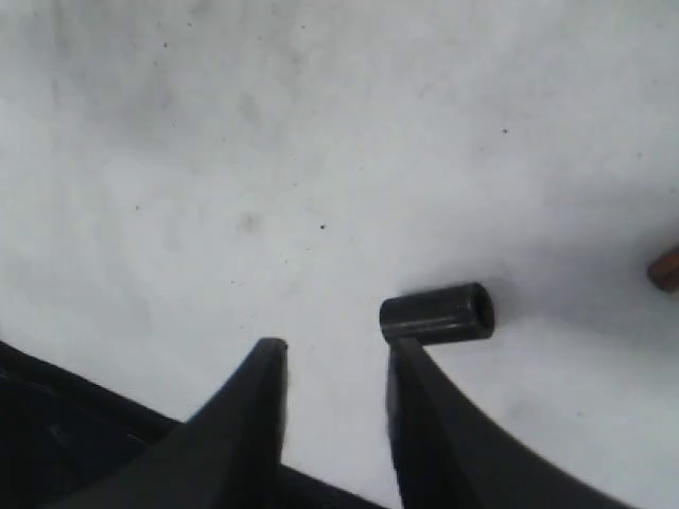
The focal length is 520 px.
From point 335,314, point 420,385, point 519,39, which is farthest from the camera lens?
point 335,314

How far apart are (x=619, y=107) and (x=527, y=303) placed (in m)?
0.062

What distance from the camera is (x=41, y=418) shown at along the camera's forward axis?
0.338m

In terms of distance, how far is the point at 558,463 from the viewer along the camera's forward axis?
173 mm

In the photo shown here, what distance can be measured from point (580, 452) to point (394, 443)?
0.091 m

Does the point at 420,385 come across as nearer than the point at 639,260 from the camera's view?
Yes

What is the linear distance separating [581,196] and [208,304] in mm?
162

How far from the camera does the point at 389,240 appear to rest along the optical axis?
0.179 metres

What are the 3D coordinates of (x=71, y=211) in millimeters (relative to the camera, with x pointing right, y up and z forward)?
(-136, 10, 266)

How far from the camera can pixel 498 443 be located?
76 millimetres

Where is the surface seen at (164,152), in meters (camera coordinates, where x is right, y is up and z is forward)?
(-0.074, 0.034, 0.219)

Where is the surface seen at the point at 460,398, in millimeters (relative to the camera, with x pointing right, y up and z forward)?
(21, -29, 90)

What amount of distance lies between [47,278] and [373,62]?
238mm

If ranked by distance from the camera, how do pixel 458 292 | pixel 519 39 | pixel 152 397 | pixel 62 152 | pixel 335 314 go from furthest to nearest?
1. pixel 152 397
2. pixel 62 152
3. pixel 335 314
4. pixel 458 292
5. pixel 519 39

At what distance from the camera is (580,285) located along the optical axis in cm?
15.2

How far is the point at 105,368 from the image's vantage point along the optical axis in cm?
29.8

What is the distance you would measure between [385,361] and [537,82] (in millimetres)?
111

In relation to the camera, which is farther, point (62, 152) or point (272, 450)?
point (62, 152)

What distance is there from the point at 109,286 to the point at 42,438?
153mm

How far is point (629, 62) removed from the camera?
12.9 centimetres

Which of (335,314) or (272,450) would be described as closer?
(272,450)

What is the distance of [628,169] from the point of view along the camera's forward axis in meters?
0.136

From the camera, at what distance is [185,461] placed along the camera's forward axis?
6.9 centimetres
